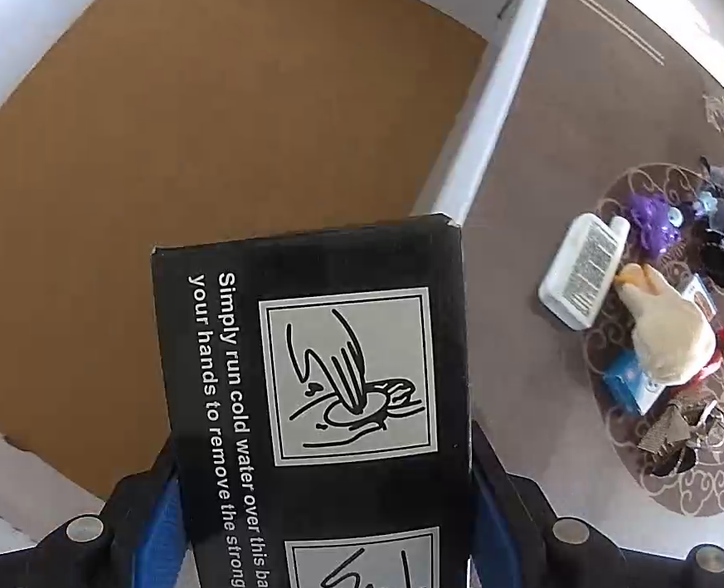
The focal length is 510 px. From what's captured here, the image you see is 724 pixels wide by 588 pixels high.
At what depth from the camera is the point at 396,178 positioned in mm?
347

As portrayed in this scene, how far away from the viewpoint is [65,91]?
0.978 ft

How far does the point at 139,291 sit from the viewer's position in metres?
0.289

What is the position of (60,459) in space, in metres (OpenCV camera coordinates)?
(-0.179, 0.099, 0.256)

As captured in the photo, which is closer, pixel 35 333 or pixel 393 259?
pixel 393 259

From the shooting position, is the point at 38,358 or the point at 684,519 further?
the point at 684,519

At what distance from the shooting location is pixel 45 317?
0.270 metres

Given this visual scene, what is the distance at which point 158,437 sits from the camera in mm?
274

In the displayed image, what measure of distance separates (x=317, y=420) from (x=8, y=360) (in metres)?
0.262

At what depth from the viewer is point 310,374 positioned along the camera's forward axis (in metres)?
0.098

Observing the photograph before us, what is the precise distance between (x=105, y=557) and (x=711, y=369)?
1.484 ft

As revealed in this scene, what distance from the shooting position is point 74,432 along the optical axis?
0.262 meters

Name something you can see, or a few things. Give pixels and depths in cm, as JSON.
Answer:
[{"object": "table", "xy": [568, 114], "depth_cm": 41.0}, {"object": "black box", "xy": [323, 447], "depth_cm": 9.9}, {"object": "bottle", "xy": [584, 267], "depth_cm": 35.9}, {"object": "white tray", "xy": [500, 82], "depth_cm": 26.7}]

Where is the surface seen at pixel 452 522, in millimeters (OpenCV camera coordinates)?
(20, 49, 102)

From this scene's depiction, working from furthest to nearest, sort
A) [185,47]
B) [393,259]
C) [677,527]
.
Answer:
[677,527], [185,47], [393,259]

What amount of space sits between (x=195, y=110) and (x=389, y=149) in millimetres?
138

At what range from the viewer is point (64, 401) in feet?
0.865
